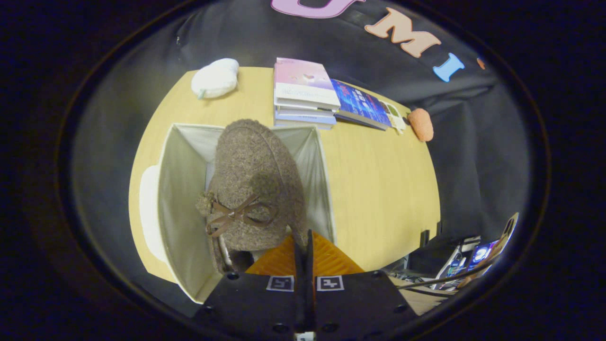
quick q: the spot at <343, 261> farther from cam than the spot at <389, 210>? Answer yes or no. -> no
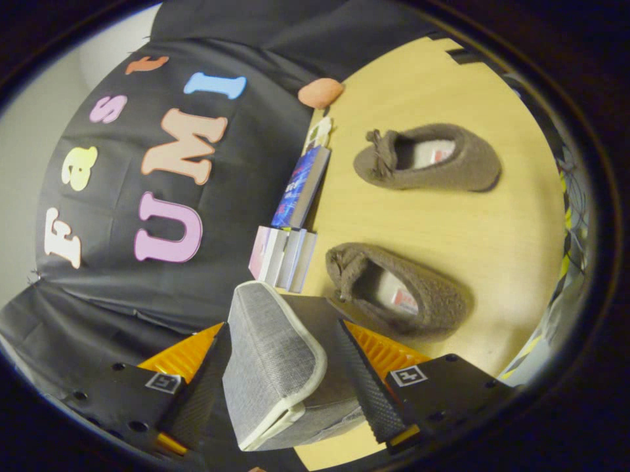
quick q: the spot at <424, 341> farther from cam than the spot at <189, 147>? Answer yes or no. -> no
